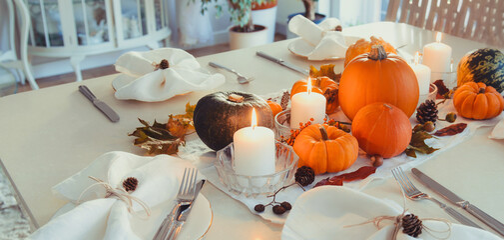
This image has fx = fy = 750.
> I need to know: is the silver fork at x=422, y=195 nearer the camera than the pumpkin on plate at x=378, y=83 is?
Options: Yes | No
Yes
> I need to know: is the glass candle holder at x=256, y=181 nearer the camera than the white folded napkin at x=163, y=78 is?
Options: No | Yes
Yes
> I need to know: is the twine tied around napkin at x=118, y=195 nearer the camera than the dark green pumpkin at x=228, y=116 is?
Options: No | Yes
Yes
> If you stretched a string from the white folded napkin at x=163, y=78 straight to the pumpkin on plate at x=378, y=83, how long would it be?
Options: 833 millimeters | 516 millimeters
516 millimeters
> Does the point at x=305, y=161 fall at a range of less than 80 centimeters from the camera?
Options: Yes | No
No
